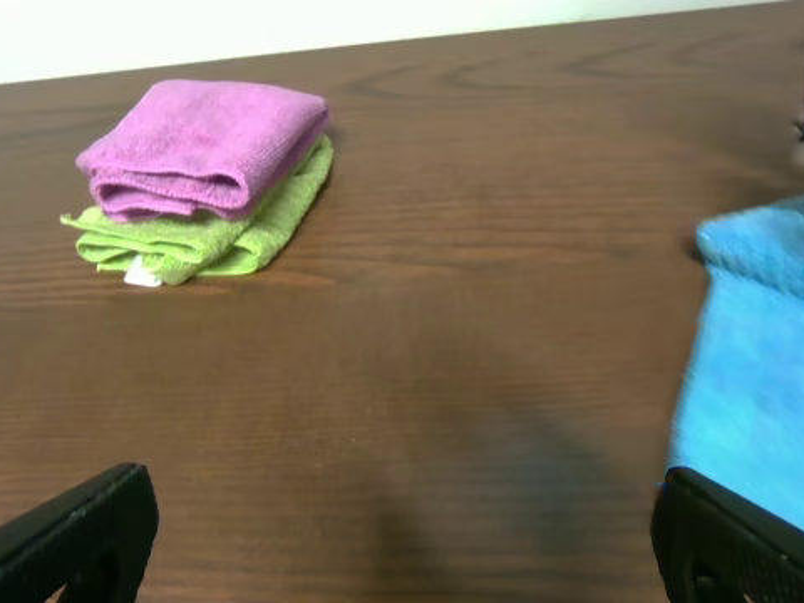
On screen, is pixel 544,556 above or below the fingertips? below
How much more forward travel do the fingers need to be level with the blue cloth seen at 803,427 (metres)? 0.111 m
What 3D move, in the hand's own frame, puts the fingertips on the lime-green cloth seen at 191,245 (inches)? left: 4.6 in, then down: 1.3 in, then forward: 8.6 in
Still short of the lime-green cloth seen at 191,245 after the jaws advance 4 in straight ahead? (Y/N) Y
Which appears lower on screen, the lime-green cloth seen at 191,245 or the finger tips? the finger tips
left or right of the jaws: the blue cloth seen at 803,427 right
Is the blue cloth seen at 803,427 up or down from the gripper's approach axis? down
